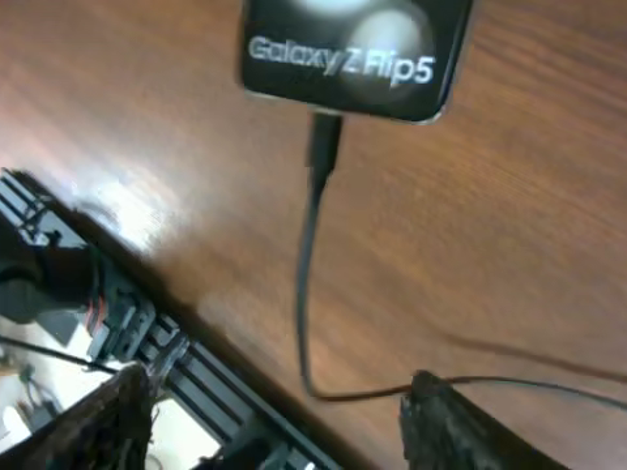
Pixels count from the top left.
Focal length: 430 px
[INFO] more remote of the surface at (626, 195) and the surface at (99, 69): surface at (99, 69)
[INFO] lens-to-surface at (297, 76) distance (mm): 133
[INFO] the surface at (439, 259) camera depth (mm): 336
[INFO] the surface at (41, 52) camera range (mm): 512
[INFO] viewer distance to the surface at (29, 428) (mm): 1536
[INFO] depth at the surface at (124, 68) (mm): 461
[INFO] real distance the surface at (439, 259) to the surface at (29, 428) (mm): 1837
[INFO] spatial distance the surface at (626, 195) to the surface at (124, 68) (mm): 481
